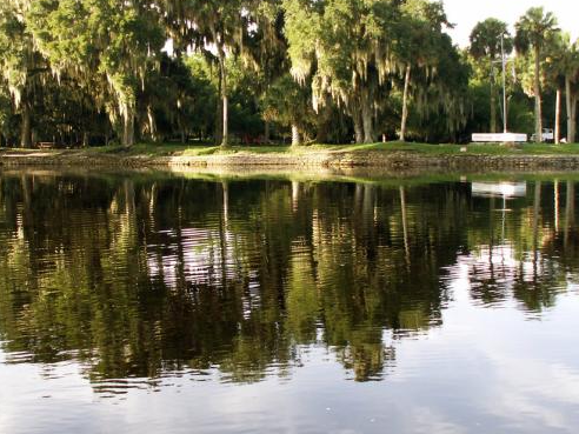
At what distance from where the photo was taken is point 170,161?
72.9 meters

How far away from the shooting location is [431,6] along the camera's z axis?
228 ft

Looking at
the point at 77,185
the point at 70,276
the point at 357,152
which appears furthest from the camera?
the point at 357,152

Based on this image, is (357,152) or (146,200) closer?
(146,200)

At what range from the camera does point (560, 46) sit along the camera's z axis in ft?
246

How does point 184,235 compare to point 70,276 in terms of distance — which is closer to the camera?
point 70,276

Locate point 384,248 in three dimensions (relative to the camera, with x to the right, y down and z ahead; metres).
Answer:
(2.41, 0.81, 20.16)

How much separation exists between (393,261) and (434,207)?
13.0 m

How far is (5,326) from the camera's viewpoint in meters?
12.5

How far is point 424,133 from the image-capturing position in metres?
78.1

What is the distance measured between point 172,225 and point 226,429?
1818cm

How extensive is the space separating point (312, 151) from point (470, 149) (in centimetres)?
1356

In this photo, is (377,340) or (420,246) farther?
(420,246)

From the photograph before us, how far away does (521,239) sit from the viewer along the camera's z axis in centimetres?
2194

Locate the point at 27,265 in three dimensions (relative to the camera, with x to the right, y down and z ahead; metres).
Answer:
(-6.04, 1.11, 18.16)

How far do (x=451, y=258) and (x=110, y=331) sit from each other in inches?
371

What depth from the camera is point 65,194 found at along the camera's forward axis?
131 feet

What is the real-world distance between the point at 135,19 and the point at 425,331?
59527 millimetres

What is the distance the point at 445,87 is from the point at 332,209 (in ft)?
147

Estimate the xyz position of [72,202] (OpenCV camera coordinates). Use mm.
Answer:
(-9647, -627, 34989)

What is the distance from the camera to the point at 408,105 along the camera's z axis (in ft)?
242

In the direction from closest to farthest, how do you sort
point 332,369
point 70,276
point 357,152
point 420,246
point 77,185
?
point 332,369 → point 70,276 → point 420,246 → point 77,185 → point 357,152

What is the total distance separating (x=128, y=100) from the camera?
2642 inches
